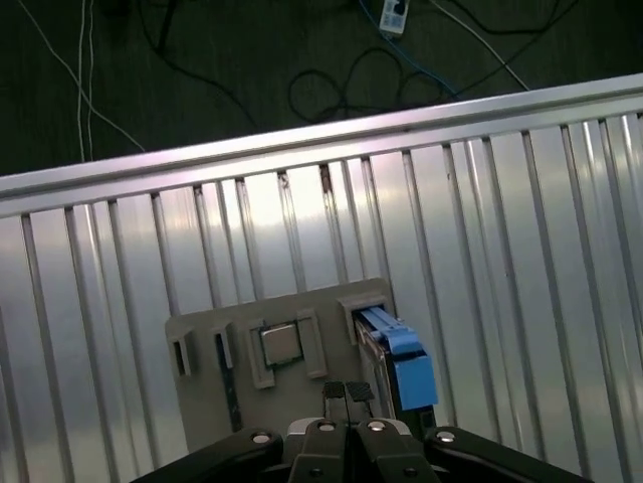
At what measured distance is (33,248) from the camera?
0.368m

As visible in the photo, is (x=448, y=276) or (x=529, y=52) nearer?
(x=448, y=276)

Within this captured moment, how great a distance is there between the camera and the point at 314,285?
0.374 meters

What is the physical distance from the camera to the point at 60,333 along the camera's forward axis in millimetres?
364

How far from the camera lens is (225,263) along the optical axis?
0.372 metres

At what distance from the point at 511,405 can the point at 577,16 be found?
1.423 meters

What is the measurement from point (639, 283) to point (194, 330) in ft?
1.413

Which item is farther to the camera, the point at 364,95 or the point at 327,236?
the point at 364,95

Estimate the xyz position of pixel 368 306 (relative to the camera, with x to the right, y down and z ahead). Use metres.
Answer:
(0.041, 0.050, 0.334)

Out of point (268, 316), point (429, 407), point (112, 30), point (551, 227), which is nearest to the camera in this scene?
point (429, 407)

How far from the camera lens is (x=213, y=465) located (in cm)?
9.5

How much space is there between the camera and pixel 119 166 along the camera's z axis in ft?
1.206

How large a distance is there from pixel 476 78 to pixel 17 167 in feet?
4.742

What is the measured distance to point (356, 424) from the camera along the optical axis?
0.404 feet

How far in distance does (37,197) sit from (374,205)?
314mm

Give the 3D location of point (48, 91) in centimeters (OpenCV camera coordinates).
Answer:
(-82.4, -47.2, 120.0)

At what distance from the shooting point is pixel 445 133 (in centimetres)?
38.2

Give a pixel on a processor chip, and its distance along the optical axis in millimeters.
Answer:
(281, 344), 355 millimeters
